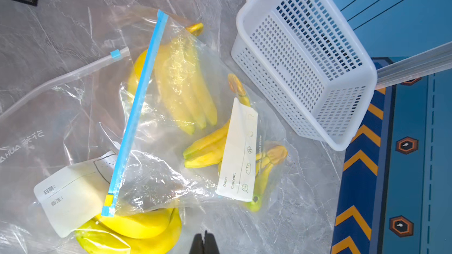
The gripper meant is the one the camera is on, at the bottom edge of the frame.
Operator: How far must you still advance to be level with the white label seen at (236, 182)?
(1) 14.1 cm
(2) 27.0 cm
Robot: (1) 14.1 cm
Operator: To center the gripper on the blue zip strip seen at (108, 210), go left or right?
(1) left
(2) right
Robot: (1) left
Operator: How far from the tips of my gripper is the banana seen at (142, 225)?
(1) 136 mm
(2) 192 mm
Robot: (2) 192 mm
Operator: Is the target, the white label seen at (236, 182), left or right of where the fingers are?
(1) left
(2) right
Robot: (2) right
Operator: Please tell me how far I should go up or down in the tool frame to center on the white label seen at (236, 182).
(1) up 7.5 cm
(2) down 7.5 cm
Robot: (2) down 7.5 cm
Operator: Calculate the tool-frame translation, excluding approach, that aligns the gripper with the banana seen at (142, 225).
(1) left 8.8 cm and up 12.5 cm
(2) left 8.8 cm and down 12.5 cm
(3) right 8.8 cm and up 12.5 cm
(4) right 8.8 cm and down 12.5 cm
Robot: (2) left 8.8 cm and down 12.5 cm
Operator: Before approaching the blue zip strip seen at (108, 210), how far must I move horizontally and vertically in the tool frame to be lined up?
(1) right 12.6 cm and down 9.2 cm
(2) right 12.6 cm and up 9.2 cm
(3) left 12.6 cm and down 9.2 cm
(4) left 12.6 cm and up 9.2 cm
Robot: (3) left 12.6 cm and down 9.2 cm
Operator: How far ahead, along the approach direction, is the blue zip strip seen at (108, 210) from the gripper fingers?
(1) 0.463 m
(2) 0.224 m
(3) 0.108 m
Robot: (3) 0.108 m
